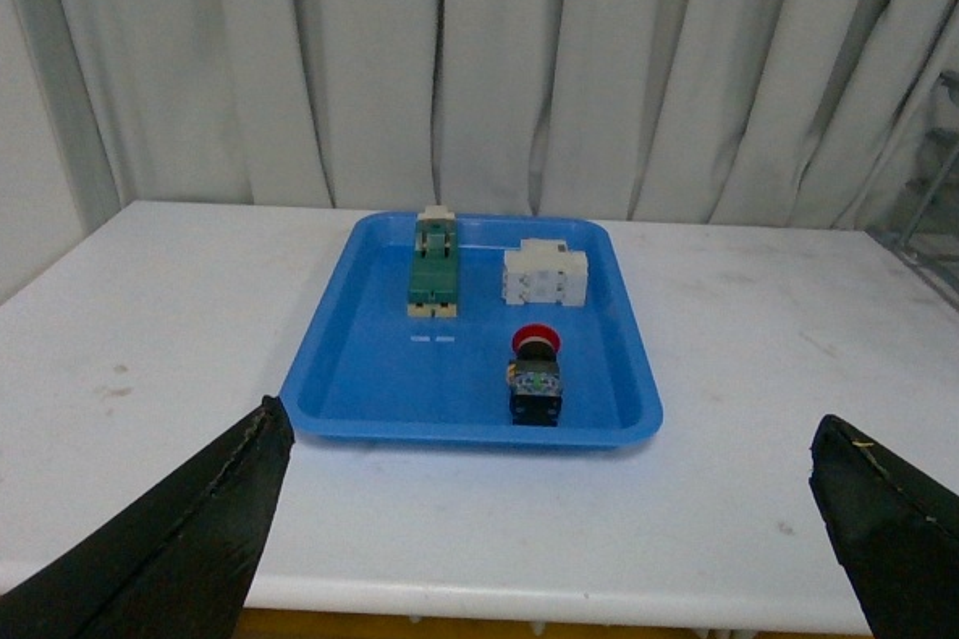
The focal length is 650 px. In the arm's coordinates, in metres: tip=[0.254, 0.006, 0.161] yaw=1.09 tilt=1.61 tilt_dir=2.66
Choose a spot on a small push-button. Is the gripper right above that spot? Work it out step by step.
Small push-button: at (534, 374)
Where the gripper would land: below the image
Error right in the image ≈ 0.037 m
Error up in the image ≈ 0.295 m
Image right, in the arm's axes = (cos(yaw), sin(yaw)) = (cos(1.09), sin(1.09)) = (0.462, 0.887)
Image up, in the arm's axes = (-sin(yaw), cos(yaw)) = (-0.887, 0.462)
Move = error right × image right + error up × image up = 0.037 × (0.462, 0.887) + 0.295 × (-0.887, 0.462) = (-0.245, 0.169) m
New position = tip + move = (0.254, 0.006) + (-0.245, 0.169) = (0.009, 0.175) m
Distance to move = √((-0.245)² + 0.169²) = 0.298 m
Lined up (within 0.02 m)? 0.298 ≥ 0.02, so no
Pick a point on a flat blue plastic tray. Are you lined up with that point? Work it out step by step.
Flat blue plastic tray: at (371, 361)
Where the gripper would land: below the image
Error right in the image ≈ -0.091 m
Error up in the image ≈ 0.355 m
Image right, in the arm's axes = (cos(yaw), sin(yaw)) = (cos(1.09), sin(1.09)) = (0.462, 0.887)
Image up, in the arm's axes = (-sin(yaw), cos(yaw)) = (-0.887, 0.462)
Move = error right × image right + error up × image up = -0.091 × (0.462, 0.887) + 0.355 × (-0.887, 0.462) = (-0.357, 0.083) m
New position = tip + move = (0.254, 0.006) + (-0.357, 0.083) = (-0.103, 0.089) m
Distance to move = √((-0.357)² + 0.083²) = 0.367 m
Lined up (within 0.02 m)? 0.367 ≥ 0.02, so no
